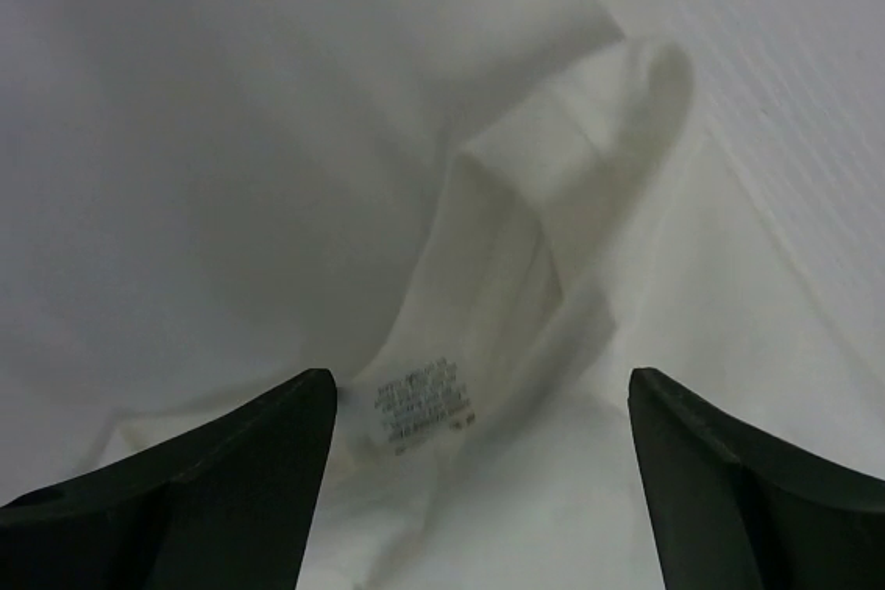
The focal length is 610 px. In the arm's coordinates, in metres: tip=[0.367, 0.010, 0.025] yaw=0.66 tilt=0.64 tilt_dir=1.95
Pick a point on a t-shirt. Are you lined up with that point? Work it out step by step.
T-shirt: at (533, 228)
Going straight down, the gripper lands at: (468, 356)
Error right in the picture ~ 0.020 m
Error up in the picture ~ 0.032 m
Picture right, in the arm's axes = (cos(yaw), sin(yaw)) = (cos(0.66), sin(0.66)) = (0.790, 0.613)
Picture up, in the arm's axes = (-sin(yaw), cos(yaw)) = (-0.613, 0.790)
Move = error right * picture right + error up * picture up = 0.020 * (0.790, 0.613) + 0.032 * (-0.613, 0.790) = (-0.004, 0.038) m
Target = tip + move = (0.367, 0.010) + (-0.004, 0.038) = (0.363, 0.048) m
Distance to move = sqrt((-0.004)**2 + 0.038**2) = 0.038 m
Lined up (within 0.02 m)? 0.038 >= 0.02, so no
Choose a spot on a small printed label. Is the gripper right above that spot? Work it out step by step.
Small printed label: at (414, 401)
Going straight down, the gripper lands at: (468, 356)
Error right in the picture ~ -0.016 m
Error up in the picture ~ -0.007 m
Picture right, in the arm's axes = (cos(yaw), sin(yaw)) = (cos(0.66), sin(0.66)) = (0.790, 0.613)
Picture up, in the arm's axes = (-sin(yaw), cos(yaw)) = (-0.613, 0.790)
Move = error right * picture right + error up * picture up = -0.016 * (0.790, 0.613) + (-0.007) * (-0.613, 0.790) = (-0.008, -0.015) m
Target = tip + move = (0.367, 0.010) + (-0.008, -0.015) = (0.359, -0.005) m
Distance to move = sqrt((-0.008)**2 + (-0.015)**2) = 0.017 m
Lined up (within 0.02 m)? 0.017 < 0.02, so yes
